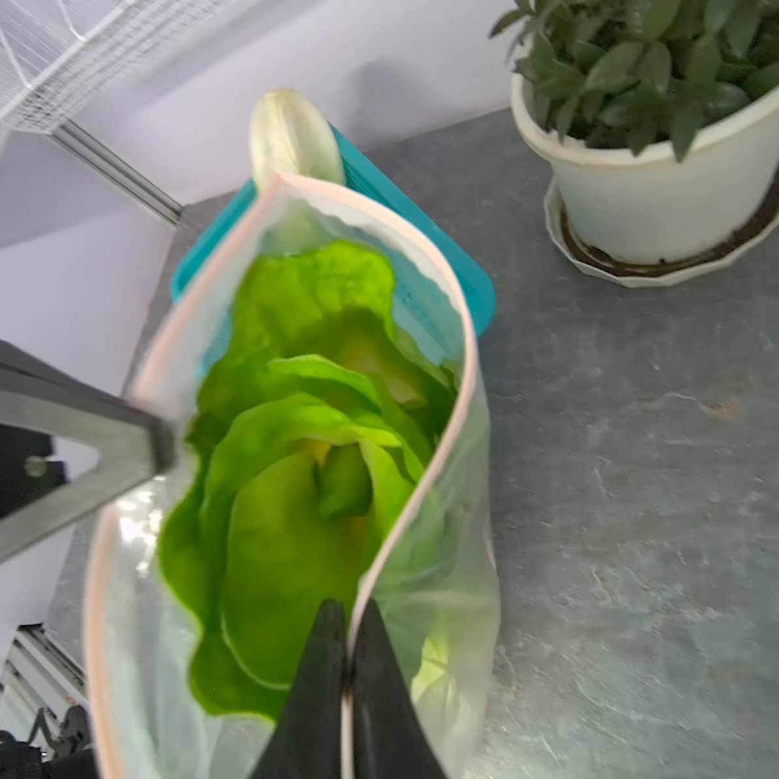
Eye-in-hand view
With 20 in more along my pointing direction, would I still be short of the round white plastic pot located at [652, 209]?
no
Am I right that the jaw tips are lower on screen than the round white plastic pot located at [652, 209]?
yes
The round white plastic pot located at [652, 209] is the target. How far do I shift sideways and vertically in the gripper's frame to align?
20 cm right / 5 cm up
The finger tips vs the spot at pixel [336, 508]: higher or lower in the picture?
lower
